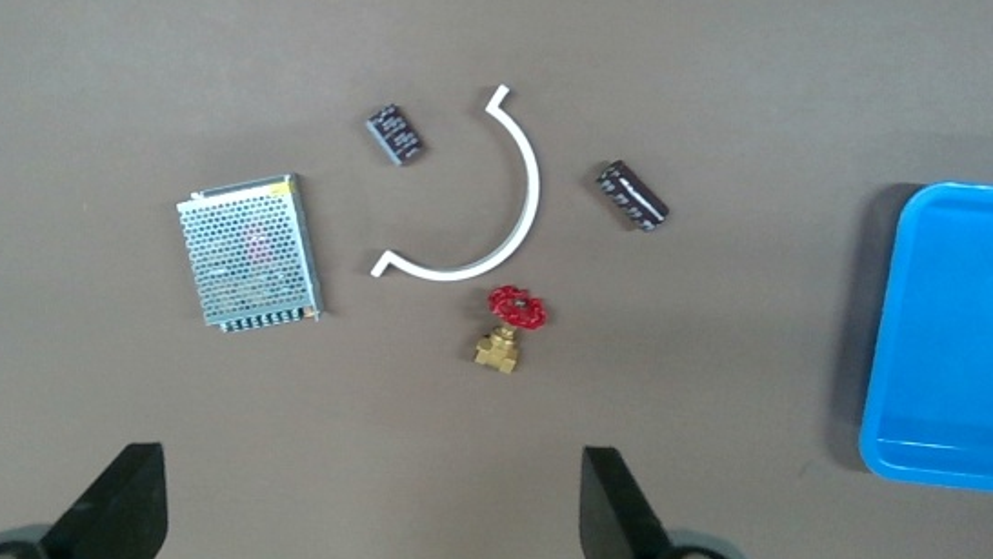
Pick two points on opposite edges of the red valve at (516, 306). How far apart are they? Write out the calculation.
True size ≈ 5.2 cm
Edge pixels: (490, 293), (544, 320)
Apparent size = √((544 - 490)² + (320 - 293)²) = 60 px
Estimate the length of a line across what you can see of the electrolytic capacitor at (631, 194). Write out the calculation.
True size ≈ 6.5 cm
Edge pixels: (605, 169), (660, 223)
Apparent size = √((660 - 605)² + (223 - 169)²) = 77 px
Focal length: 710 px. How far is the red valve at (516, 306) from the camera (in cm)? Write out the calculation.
Distance = focal length · true size / apparent size = 710 · 5.2 / 60 = 61.5 cm
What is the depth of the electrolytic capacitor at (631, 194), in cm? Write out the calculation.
Distance = focal length · true size / apparent size = 710 · 6.5 / 77 = 59.9 cm
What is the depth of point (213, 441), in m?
0.673
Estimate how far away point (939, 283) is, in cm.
62.0
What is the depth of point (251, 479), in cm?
67.7
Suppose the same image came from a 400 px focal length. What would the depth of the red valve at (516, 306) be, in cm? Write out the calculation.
Distance = focal length · true size / apparent size = 400 · 5.2 / 60 = 34.7 cm
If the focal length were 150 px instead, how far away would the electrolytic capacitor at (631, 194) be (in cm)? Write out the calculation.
Distance = focal length · true size / apparent size = 150 · 6.5 / 77 = 12.7 cm
